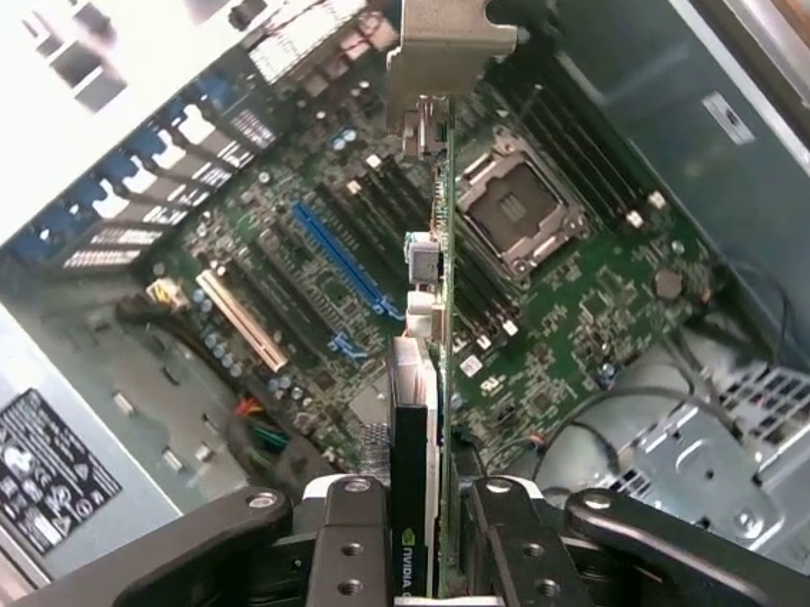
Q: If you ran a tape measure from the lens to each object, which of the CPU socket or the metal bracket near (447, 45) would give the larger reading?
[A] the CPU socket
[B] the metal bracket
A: [A] the CPU socket
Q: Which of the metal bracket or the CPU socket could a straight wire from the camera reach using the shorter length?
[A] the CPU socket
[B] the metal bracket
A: [B] the metal bracket
